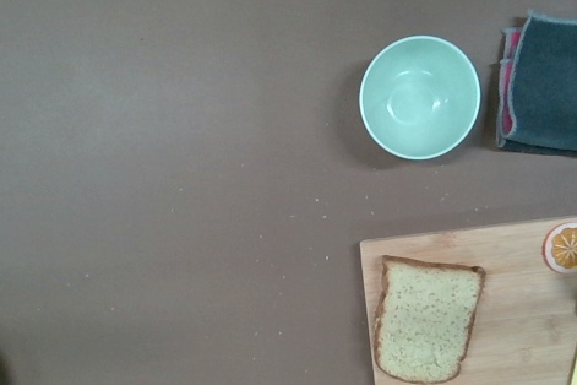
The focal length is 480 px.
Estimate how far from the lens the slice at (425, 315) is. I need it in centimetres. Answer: 54.0 centimetres
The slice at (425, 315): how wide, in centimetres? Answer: 11.1 centimetres
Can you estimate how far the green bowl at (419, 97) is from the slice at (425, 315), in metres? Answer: 0.242 metres
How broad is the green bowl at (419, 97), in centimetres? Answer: 12.0 centimetres
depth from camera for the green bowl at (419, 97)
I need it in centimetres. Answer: 51.1 centimetres
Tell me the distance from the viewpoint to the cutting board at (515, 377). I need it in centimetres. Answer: 56.4 centimetres
